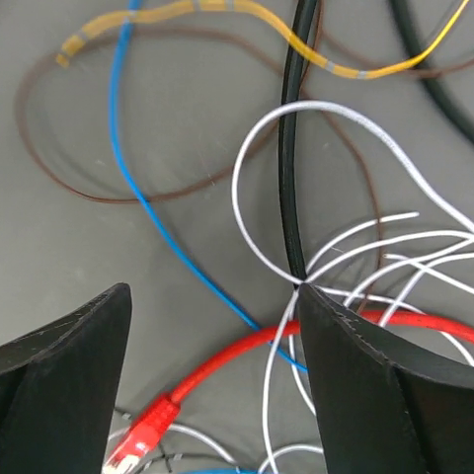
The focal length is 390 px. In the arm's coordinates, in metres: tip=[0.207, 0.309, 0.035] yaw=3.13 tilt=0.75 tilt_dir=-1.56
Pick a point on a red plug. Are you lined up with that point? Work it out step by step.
Red plug: at (148, 430)
Where the gripper would land if it went straight down: (216, 279)
Gap right in the picture ≈ -0.030 m
Gap up in the picture ≈ -0.066 m
Picture right, in the arm's axes = (cos(yaw), sin(yaw)) = (cos(3.13), sin(3.13)) = (-1.000, 0.012)
Picture up, in the arm's axes = (-sin(yaw), cos(yaw)) = (-0.012, -1.000)
Move = gap right × picture right + gap up × picture up = -0.030 × (-1.000, 0.012) + (-0.066) × (-0.012, -1.000) = (0.031, 0.066) m
New position = tip + move = (0.207, 0.309) + (0.031, 0.066) = (0.238, 0.375) m
Distance to move = √(0.031² + 0.066²) = 0.073 m
Lined up (within 0.02 m)? 0.073 ≥ 0.02, so no
